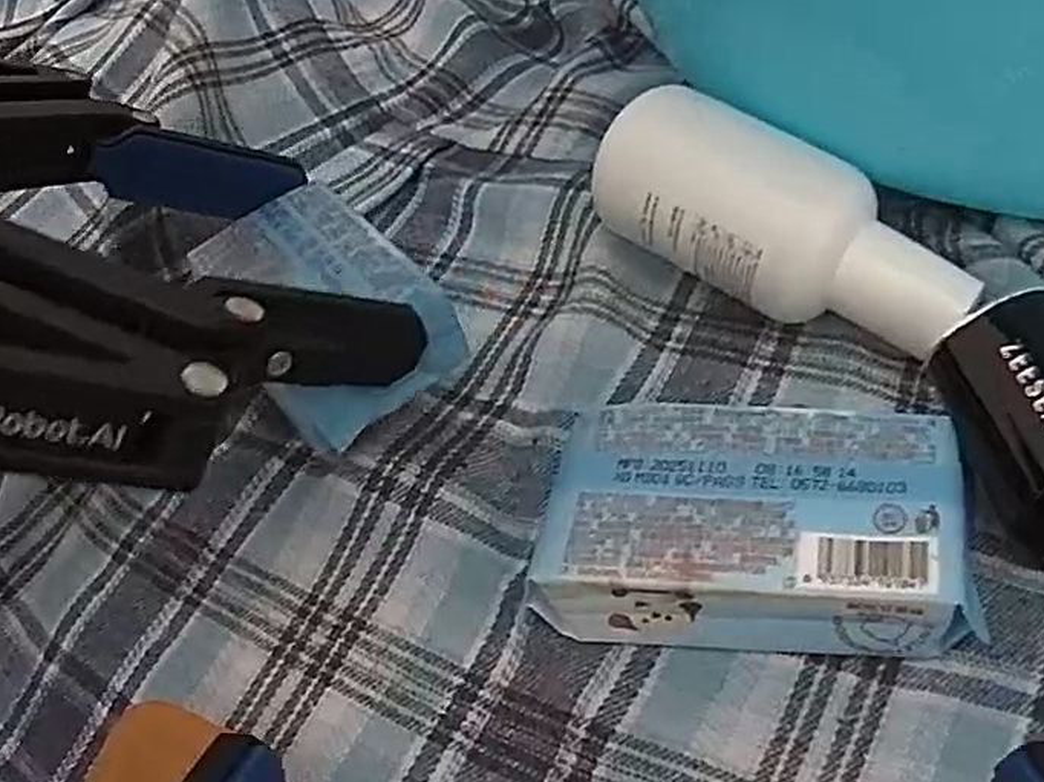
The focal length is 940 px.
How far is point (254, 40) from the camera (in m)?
0.286
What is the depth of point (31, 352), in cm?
10.5
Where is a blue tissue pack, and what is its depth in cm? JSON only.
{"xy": [691, 527], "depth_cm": 16.2}
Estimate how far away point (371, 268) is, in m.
0.193
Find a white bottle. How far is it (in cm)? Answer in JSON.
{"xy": [724, 195], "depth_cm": 19.2}
